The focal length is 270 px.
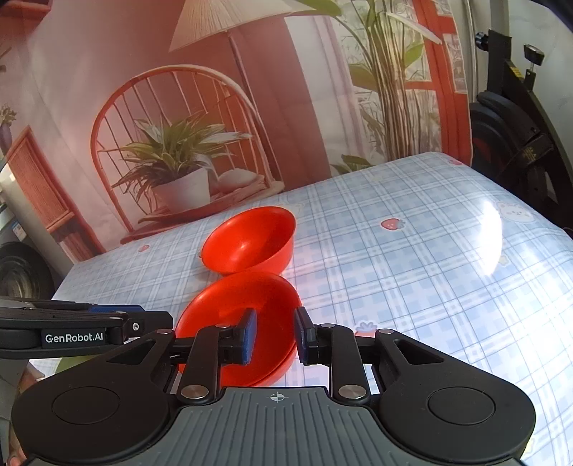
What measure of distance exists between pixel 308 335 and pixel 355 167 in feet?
1.81

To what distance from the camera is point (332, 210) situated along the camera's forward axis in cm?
38.2

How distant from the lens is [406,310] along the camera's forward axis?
0.22 metres

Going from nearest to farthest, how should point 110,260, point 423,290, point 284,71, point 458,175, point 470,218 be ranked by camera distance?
point 423,290 < point 470,218 < point 458,175 < point 284,71 < point 110,260

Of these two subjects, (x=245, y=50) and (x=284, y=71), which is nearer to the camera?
(x=245, y=50)

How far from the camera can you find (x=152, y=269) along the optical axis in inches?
16.71

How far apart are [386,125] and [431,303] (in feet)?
1.45

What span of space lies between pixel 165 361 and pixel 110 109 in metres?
0.60

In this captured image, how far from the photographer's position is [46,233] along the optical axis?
106.0 centimetres

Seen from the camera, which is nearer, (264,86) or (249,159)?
(264,86)

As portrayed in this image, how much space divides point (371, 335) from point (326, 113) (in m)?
0.45

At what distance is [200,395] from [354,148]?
1.928ft

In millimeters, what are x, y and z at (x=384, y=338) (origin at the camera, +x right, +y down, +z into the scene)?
(37, 30, 82)

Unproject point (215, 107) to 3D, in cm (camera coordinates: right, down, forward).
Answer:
(-11.9, -28.7, 47.5)

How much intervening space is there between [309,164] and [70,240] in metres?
0.72

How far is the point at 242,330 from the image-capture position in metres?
0.10

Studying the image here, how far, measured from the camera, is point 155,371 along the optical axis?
0.06 m

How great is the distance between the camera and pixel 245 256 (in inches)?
13.96

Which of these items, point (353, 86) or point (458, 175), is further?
point (353, 86)

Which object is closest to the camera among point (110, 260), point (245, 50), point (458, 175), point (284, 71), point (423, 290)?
point (423, 290)

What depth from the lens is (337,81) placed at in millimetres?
450

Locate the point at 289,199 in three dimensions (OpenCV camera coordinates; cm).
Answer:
(2.5, -8.6, 45.1)

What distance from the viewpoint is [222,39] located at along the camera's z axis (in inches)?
15.09
